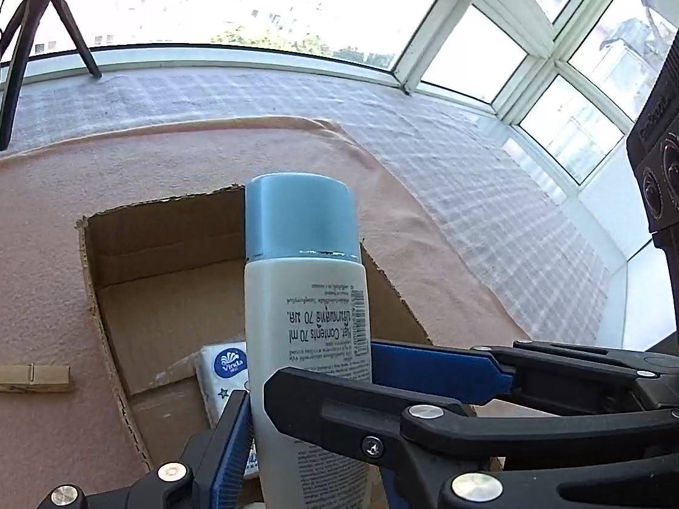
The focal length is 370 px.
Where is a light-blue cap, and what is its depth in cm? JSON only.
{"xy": [302, 218], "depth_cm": 11.5}
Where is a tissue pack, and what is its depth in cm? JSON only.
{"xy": [222, 369], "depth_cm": 19.4}
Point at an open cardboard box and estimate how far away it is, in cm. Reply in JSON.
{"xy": [109, 253], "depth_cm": 20.3}
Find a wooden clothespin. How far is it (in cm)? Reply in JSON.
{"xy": [28, 377], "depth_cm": 16.2}
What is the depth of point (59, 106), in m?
0.312
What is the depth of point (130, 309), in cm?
21.9
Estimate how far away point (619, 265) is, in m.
0.902
